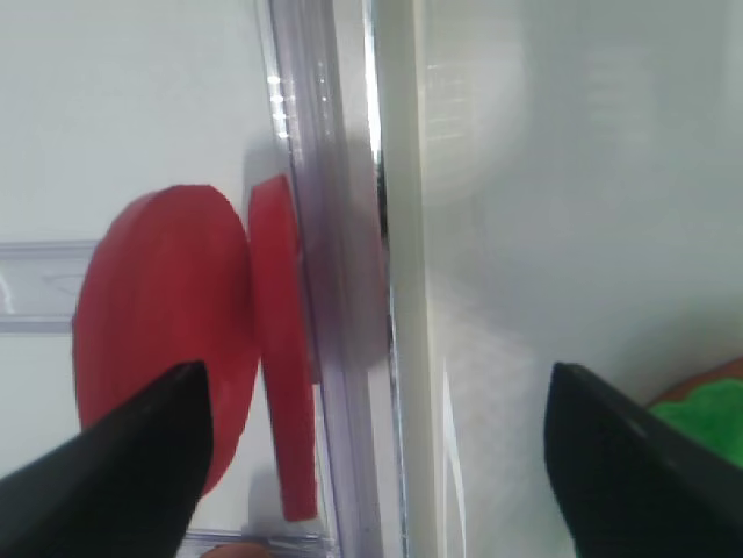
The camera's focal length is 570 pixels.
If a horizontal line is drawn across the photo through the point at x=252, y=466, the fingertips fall above it.
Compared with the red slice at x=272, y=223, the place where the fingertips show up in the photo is lower.
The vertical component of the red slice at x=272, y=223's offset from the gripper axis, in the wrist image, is 3.2 centimetres up.
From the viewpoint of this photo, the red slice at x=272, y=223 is 12.1 centimetres away.
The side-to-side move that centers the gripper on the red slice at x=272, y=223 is 2.2 centimetres left.
